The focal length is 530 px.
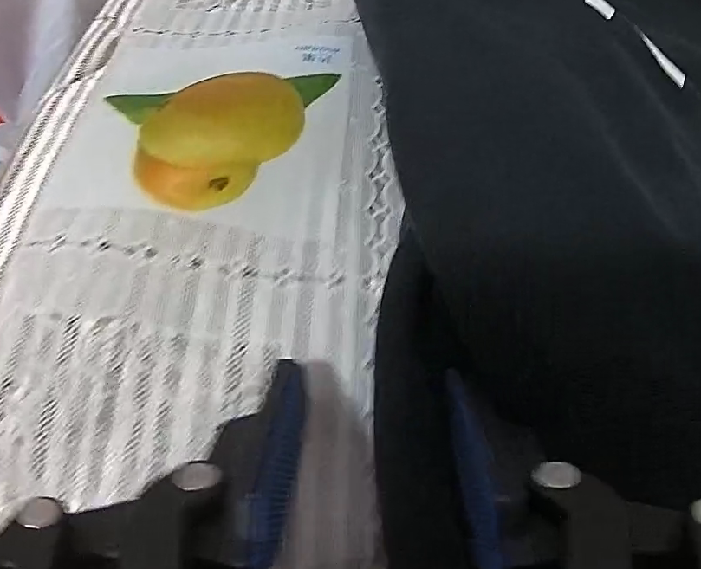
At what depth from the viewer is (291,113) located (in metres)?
0.174

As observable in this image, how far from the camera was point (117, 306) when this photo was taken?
0.135 meters

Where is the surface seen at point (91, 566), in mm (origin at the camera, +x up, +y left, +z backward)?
(-45, 41, -69)

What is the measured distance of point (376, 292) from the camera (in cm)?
14.6

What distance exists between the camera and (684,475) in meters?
0.105

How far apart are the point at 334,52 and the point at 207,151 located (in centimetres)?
7.1

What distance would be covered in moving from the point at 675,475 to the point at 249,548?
0.098 metres

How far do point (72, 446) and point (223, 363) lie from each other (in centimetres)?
4.5

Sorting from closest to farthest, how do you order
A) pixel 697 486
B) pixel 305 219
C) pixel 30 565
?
1. pixel 30 565
2. pixel 697 486
3. pixel 305 219

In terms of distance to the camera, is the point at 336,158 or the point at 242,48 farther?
the point at 242,48

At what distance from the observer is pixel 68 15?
276 mm

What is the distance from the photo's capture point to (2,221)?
148 mm

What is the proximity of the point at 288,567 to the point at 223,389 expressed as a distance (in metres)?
0.046

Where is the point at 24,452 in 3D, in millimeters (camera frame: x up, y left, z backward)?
(-43, 81, -111)

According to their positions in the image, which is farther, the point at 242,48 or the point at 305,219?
the point at 242,48

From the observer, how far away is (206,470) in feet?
0.275

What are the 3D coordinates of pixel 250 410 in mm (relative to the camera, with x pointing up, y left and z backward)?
(-30, 24, -125)

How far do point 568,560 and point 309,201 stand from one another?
124 mm

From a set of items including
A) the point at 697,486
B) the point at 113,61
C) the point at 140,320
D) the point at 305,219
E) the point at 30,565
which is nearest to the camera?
the point at 30,565

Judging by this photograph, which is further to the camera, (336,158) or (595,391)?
(336,158)

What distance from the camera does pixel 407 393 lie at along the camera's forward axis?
4.37 inches

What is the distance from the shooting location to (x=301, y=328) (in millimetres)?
138

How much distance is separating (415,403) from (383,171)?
0.277 feet
